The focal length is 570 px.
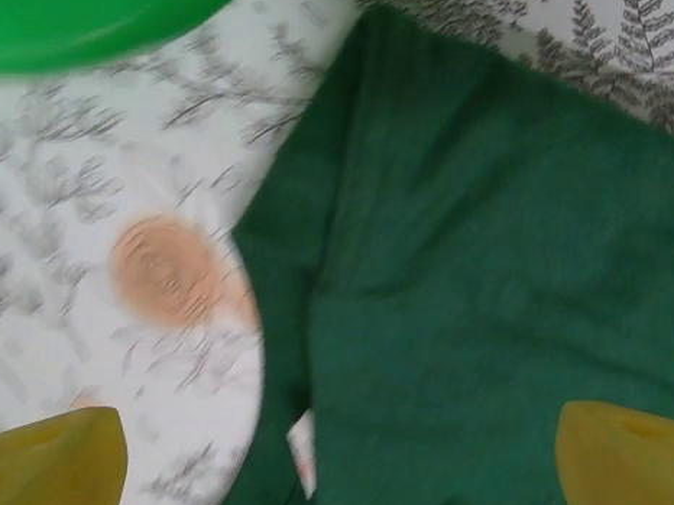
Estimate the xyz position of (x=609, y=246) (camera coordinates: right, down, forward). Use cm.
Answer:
(7.4, -0.2, 15.3)

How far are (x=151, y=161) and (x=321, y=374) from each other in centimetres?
8.7

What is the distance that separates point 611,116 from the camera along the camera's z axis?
14.4 centimetres

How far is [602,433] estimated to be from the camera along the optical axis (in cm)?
8.1

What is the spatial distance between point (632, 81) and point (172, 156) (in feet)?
0.456

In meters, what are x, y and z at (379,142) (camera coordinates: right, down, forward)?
(0.011, -0.029, 0.148)

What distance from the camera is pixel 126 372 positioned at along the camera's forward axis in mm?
203

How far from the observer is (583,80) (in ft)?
0.518

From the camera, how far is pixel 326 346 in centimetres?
17.3

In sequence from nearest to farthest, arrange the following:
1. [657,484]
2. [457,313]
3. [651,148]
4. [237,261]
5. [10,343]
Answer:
1. [657,484]
2. [651,148]
3. [457,313]
4. [237,261]
5. [10,343]

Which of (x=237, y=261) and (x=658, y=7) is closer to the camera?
(x=658, y=7)

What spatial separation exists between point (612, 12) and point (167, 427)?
0.197 metres

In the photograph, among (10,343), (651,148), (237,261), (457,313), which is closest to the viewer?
(651,148)

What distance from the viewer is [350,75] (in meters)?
0.151

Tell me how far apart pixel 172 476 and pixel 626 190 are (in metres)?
0.182

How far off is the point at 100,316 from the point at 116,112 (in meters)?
0.072

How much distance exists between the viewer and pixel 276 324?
7.24 inches

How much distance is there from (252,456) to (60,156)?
4.85 inches

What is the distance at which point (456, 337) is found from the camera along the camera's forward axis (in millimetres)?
168

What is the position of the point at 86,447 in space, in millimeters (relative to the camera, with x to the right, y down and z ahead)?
(-37, 28, 82)

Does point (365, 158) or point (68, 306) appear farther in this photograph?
point (68, 306)

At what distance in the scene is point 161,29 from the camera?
3.05 inches

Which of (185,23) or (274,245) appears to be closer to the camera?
(185,23)
